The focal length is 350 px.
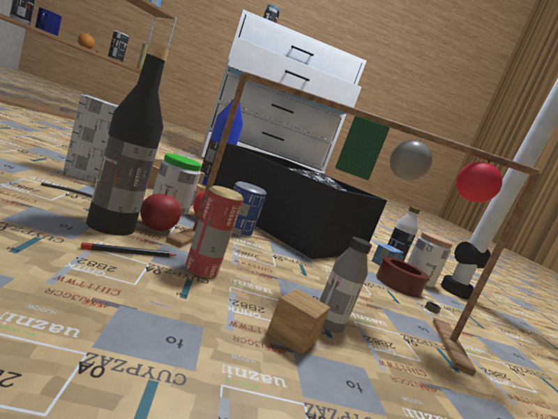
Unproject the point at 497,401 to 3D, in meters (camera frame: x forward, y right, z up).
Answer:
(0.483, 0.300, -0.262)

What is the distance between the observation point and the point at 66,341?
1.041 ft

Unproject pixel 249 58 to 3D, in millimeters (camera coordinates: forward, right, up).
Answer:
(1593, -134, 683)

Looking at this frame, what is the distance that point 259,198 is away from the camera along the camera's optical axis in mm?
775

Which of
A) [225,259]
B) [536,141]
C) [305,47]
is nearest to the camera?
[225,259]

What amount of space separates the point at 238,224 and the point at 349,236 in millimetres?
307

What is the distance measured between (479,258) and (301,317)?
0.707 metres

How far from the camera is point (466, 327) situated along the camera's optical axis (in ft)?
2.399

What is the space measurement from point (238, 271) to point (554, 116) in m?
0.824

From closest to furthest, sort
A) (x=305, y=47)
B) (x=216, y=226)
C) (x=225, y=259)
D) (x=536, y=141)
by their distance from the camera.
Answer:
1. (x=216, y=226)
2. (x=225, y=259)
3. (x=536, y=141)
4. (x=305, y=47)

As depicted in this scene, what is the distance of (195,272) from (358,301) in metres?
0.316

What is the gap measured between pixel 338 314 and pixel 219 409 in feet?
0.797

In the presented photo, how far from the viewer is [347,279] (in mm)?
494

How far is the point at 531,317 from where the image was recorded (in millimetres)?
1004

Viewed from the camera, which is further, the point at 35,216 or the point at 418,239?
the point at 418,239

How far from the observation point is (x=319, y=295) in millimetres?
621

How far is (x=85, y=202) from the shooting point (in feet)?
2.161

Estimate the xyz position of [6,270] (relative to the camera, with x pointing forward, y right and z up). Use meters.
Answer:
(0.385, -0.298, -0.067)

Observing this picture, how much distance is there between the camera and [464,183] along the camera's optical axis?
1.820 feet

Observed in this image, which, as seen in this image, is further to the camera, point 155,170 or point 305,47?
point 305,47

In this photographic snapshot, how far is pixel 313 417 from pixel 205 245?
0.270m

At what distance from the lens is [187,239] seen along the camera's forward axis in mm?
626
